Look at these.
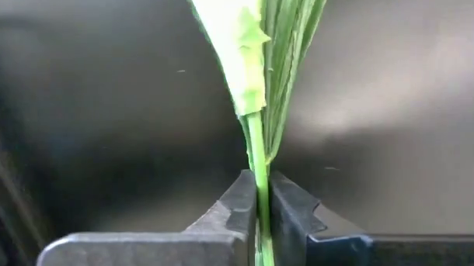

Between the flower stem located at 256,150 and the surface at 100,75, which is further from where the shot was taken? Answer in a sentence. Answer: The more distant is the surface at 100,75.
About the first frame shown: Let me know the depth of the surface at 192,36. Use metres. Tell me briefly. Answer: 0.115 m from the camera.
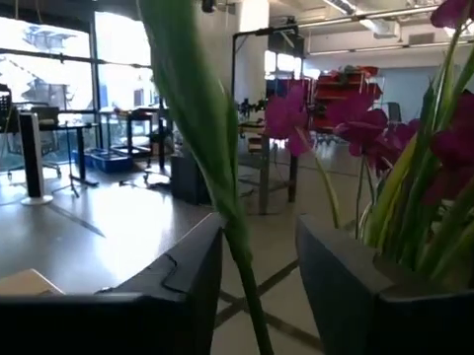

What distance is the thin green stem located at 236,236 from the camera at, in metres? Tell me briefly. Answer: Maybe 0.105 m.
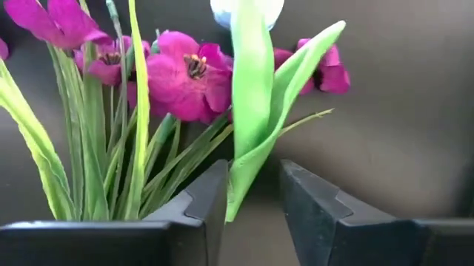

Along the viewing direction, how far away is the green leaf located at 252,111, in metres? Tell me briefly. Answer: 0.092 m.
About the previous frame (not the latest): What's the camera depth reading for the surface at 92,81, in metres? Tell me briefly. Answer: Estimated at 4.592 m.
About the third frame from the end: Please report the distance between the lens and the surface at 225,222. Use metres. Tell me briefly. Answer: 0.061 m.
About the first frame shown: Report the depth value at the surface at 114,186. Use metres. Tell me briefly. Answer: Maybe 0.121 m.
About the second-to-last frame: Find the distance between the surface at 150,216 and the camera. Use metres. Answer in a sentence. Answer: It's 2.945 m away.
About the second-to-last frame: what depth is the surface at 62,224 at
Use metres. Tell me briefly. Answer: 2.735 m.
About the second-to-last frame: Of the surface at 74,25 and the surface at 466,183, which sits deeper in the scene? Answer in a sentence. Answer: I think the surface at 74,25.
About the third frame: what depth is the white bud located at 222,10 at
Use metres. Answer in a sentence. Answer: The white bud located at 222,10 sits about 0.106 m away.
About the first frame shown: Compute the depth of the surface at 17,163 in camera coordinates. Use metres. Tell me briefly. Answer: 0.120 m.
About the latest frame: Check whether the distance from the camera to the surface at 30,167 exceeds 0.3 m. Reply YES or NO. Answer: NO
